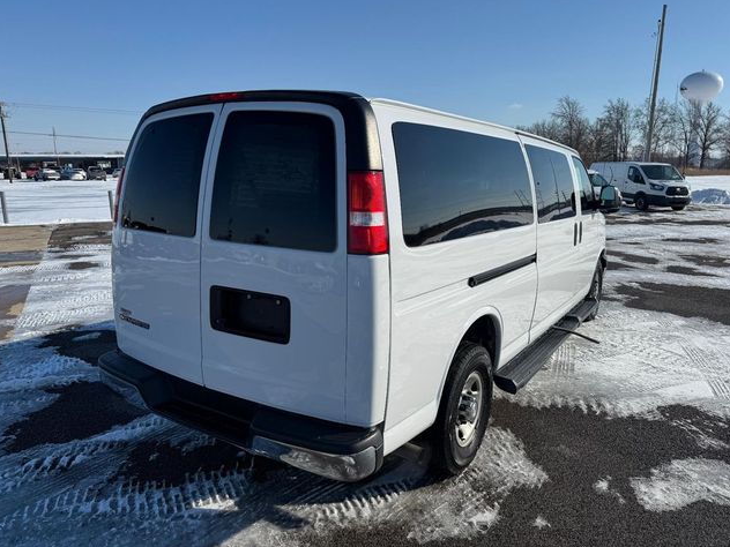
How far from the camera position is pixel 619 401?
4384mm

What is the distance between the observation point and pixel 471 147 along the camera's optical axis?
10.5ft

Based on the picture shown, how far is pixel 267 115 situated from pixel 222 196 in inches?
18.3

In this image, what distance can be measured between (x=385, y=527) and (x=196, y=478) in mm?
1212

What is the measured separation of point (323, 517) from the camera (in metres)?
2.86

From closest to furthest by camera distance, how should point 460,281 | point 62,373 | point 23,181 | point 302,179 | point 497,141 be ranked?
point 302,179 → point 460,281 → point 497,141 → point 62,373 → point 23,181

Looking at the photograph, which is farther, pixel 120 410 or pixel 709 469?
pixel 120 410

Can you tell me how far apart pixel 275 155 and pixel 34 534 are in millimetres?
2320

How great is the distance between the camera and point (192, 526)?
9.05 ft

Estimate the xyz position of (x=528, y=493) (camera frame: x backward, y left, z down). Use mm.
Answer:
(-3110, -983, 1322)

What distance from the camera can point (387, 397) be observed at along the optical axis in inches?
95.4

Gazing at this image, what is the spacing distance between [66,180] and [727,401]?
7203 centimetres

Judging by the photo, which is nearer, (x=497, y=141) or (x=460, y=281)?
(x=460, y=281)

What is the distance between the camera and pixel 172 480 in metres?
3.16

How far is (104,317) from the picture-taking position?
643cm

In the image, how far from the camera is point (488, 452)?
3571 mm

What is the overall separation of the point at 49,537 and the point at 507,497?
2502mm

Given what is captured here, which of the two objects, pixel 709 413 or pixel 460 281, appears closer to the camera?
pixel 460 281

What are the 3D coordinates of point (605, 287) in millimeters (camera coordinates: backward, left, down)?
(-8733, -4070, 242)

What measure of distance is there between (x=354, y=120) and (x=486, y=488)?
2.31 m

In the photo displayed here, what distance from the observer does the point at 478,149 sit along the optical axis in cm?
330

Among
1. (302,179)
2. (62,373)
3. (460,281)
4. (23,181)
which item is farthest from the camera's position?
(23,181)

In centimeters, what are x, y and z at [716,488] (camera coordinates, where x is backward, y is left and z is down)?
(-319, -217, 133)
